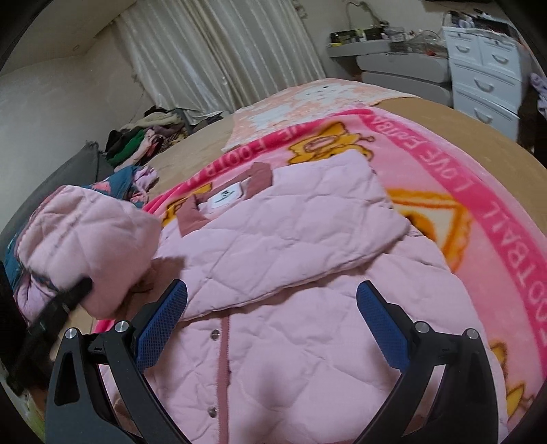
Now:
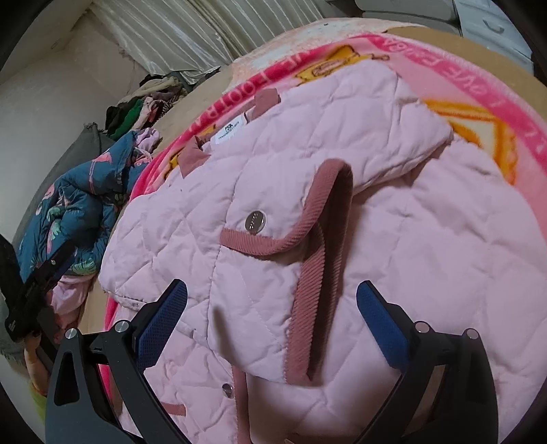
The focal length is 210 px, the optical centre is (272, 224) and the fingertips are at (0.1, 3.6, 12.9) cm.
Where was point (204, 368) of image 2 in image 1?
[193, 394]
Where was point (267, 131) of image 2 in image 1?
[259, 214]
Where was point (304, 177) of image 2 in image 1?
[282, 264]
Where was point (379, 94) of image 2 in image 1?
[352, 194]
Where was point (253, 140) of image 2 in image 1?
[246, 219]
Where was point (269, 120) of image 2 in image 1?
[262, 202]
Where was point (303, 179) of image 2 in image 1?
[280, 266]
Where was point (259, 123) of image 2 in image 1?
[253, 203]
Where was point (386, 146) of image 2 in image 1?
[348, 245]
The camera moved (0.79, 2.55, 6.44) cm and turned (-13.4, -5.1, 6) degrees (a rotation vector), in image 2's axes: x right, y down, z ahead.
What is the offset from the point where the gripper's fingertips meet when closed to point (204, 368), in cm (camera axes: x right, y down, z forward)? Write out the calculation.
In image 1: (193, 394)
Lens distortion: too large to triangulate
Depth by eye: about 14.6 cm
Right of the camera: about -6.0 cm
Down from the camera: about 12.7 cm
Offset = (right, down, depth) - fingertips = (-6.0, 12.7, 14.6) - (0.1, 3.6, 12.9) = (-6.1, 9.1, 1.7) cm
Would closing now pinch that exact spot? no
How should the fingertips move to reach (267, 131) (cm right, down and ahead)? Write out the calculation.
In image 1: (259, 214)
Lens distortion: too large to triangulate
Depth by eye: about 22.6 cm
Right of the camera: about -0.5 cm
Down from the camera: about -10.7 cm
Offset = (right, down, depth) - fingertips = (-0.5, -10.7, 22.6) - (0.1, 3.6, 12.9) = (-0.6, -14.3, 9.7) cm
Would closing now pinch that exact spot? no
